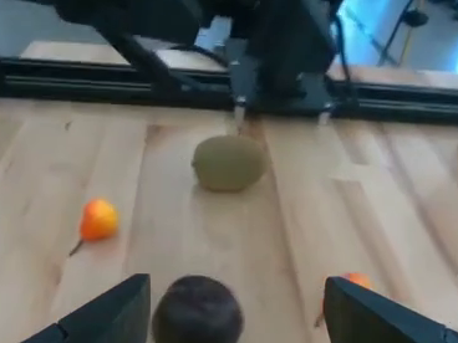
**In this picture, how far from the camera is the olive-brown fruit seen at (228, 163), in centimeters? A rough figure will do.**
The range from the camera to the olive-brown fruit seen at (228, 163) is 38 cm.

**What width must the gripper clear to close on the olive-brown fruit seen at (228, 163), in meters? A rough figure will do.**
The real width of the olive-brown fruit seen at (228, 163) is roughly 0.07 m.

